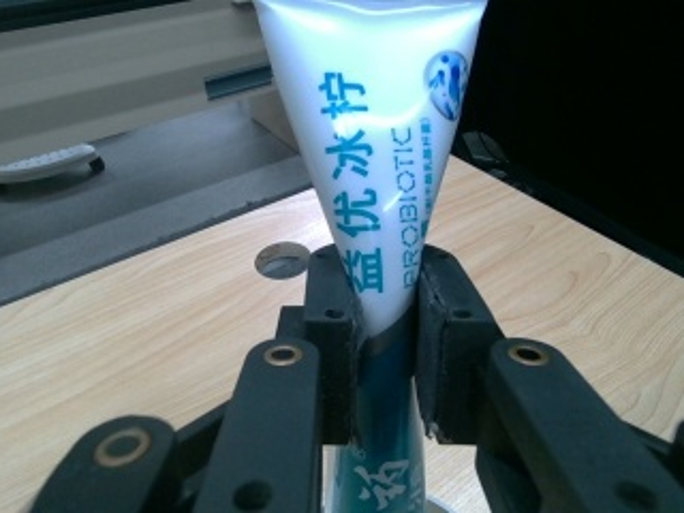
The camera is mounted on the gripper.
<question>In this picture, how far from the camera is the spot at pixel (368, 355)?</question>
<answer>about 9.2cm</answer>
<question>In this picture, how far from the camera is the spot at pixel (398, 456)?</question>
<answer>about 9.6cm</answer>
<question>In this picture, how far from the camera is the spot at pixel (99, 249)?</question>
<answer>about 134.8cm</answer>
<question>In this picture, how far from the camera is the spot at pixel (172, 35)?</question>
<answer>about 118.6cm</answer>
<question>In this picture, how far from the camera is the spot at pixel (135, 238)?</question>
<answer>about 138.4cm</answer>
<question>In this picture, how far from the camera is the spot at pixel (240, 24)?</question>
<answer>about 127.0cm</answer>
